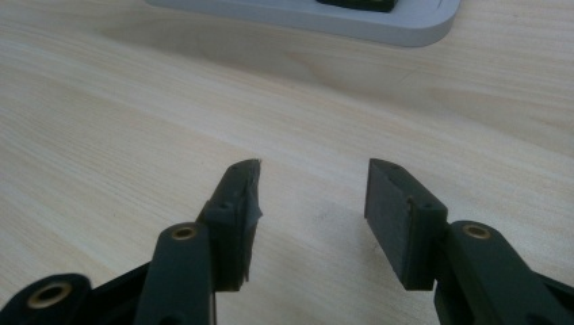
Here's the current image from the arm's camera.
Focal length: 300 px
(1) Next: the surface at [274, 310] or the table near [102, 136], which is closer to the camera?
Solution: the surface at [274, 310]
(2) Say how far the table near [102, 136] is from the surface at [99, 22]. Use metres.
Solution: about 0.120 m
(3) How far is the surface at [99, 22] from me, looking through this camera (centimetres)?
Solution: about 23.6 cm
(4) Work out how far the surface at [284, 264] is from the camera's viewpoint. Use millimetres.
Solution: about 124 mm
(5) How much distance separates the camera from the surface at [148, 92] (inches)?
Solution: about 7.4 in
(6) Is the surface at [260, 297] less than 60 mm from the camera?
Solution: nope
